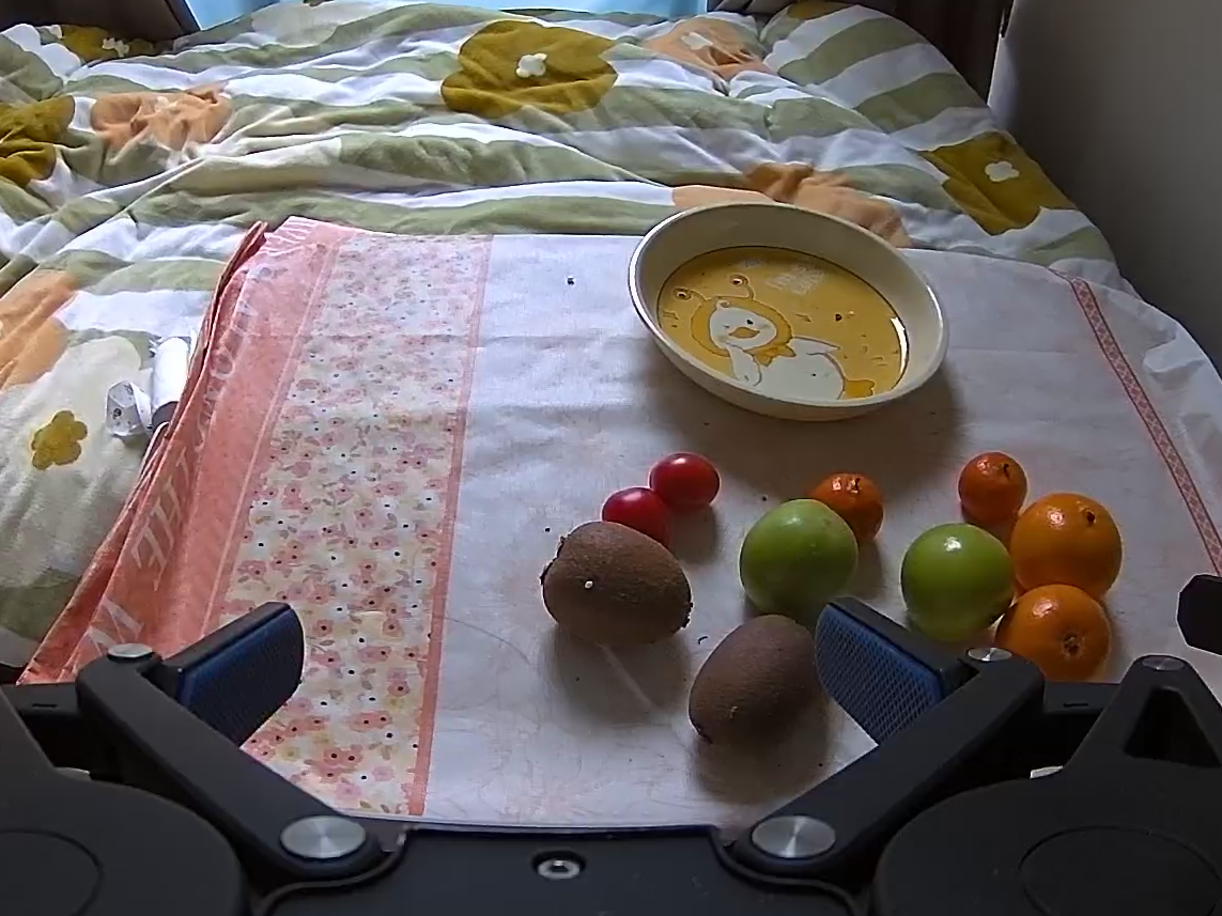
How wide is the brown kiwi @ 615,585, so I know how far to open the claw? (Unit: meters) 0.061
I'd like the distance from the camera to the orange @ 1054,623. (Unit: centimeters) 28.9
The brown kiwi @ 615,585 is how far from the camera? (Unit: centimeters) 31.6
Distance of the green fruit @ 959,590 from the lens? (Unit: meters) 0.309
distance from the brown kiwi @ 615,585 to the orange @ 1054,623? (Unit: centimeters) 19.5
